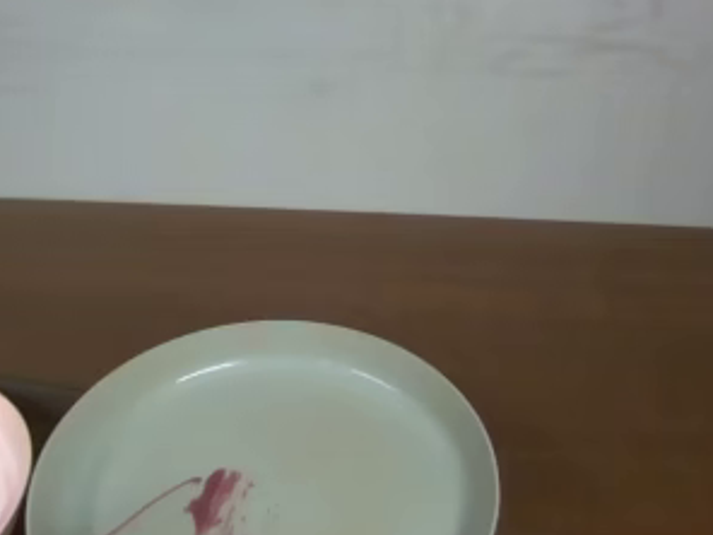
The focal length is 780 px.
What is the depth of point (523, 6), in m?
0.541
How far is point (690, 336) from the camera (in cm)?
45.9
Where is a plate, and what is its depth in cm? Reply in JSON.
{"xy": [266, 485], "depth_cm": 33.2}
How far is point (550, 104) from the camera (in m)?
0.569
